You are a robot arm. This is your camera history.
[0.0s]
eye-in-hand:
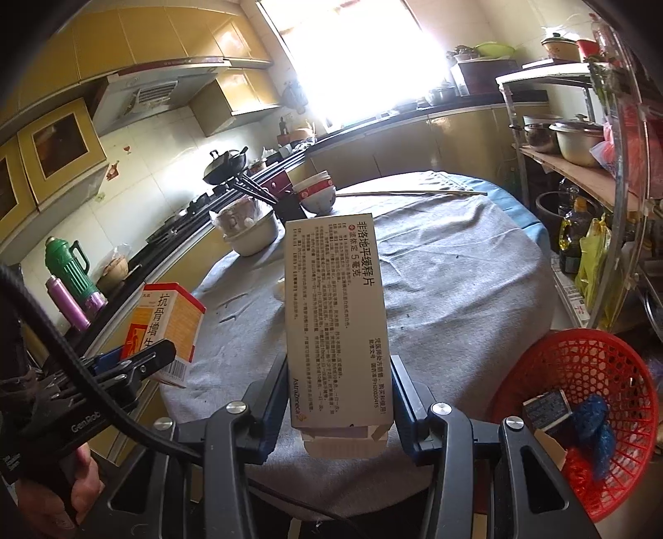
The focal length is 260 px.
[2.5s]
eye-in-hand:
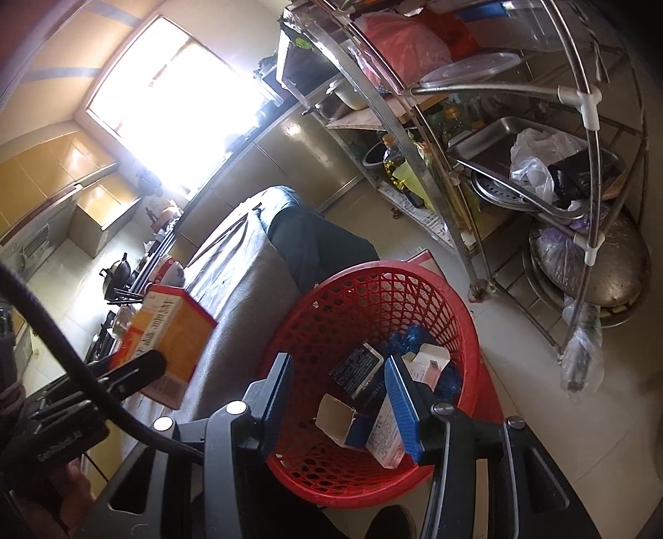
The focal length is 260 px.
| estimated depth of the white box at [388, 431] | 0.21 m |
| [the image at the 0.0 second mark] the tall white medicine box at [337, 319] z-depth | 0.11 m |
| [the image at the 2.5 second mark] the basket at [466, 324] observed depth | 0.17 m |
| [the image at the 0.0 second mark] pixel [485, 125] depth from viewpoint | 1.09 m |
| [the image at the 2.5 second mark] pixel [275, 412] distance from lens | 0.08 m |
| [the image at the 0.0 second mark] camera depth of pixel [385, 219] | 0.53 m |
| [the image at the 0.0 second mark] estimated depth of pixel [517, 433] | 0.06 m |
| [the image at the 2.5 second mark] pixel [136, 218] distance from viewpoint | 1.85 m |
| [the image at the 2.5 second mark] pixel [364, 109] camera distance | 0.61 m |
